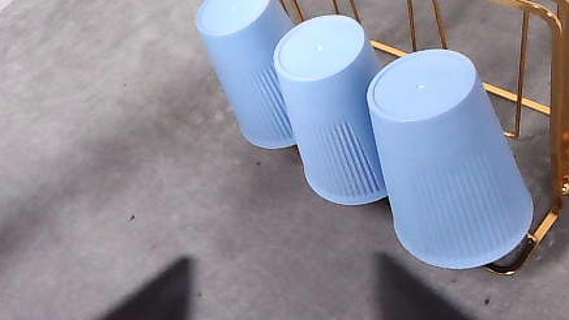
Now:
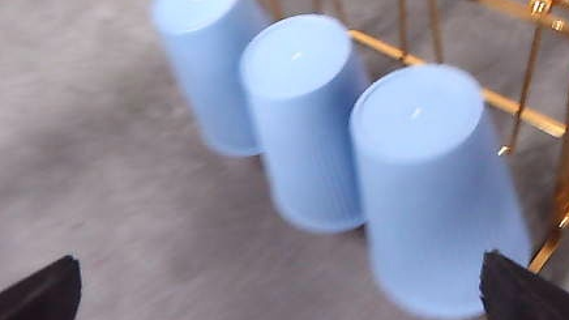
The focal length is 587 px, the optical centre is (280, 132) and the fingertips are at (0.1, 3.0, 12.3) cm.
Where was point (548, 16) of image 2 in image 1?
[526, 1]
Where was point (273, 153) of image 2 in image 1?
[304, 134]
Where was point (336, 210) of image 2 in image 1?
[361, 186]
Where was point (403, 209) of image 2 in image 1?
[416, 167]
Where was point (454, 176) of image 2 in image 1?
[455, 135]
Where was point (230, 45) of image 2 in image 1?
[263, 46]
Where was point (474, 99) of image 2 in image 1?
[469, 72]
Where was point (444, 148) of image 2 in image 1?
[445, 108]
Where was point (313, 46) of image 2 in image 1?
[334, 37]
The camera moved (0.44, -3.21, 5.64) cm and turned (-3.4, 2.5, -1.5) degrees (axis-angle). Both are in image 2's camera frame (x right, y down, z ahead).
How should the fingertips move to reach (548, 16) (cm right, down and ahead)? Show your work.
In image 1: (526, 1)
Lens distortion: small
With the camera's turn undone = (526, 1) rotated by (3.4, -2.5, 1.5) degrees = (504, -27)
Shift in x = 504 − 548 = -44 px
Pixels from centre = 504 − 280 = 224 px
Depth = (focal length × move right − pixels from centre × move ahead) / shift = (587 × 0.44 − 224 × 5.64) / (-44) = (258.28 − 1263.36) / (-44) = -1005.08 / (-44) = 22.8 cm
Right of the camera = (x − centre x) × depth / focal length = (548 − 280) × 22.8 / 587 = 10.4 cm
Down from the camera = (y − centre y) × depth / focal length = (16 − 132) × 22.8 / 587 = -4.5 cm
From the fingertips = (right, down, depth) − fingertips = (10.4, -4.5, 22.8) − (0.1, 3.0, 12.3) = (10.3, -7.5, 10.5) cm
Between the fingers? no
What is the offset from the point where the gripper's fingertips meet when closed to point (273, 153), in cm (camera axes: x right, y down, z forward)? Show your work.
In image 1: (304, 134)
Lens distortion: small
With the camera's turn undone = (304, 134) rotated by (3.4, -2.5, 1.5) degrees = (279, 99)
Shift in y = 99 − 153 = -54 px
Pixels from centre = 99 − 132 = -33 px
Depth = (focal length × move down − pixels from centre × move ahead) / shift = (587 × (-3.21) − (-33) × 5.64) / (-54) = (-1884.27 − (-186.12)) / (-54) = -1698.15 / (-54) = 31.4 cm
Right of the camera = (x − centre x) × depth / focal length = (273 − 280) × 31.4 / 587 = -0.4 cm
Down from the camera = (y − centre y) × depth / focal length = (153 − 132) × 31.4 / 587 = 1.1 cm
From the fingertips = (right, down, depth) − fingertips = (-0.4, 1.1, 31.4) − (0.1, 3.0, 12.3) = (-0.5, -1.9, 19.1) cm
Between the fingers? no
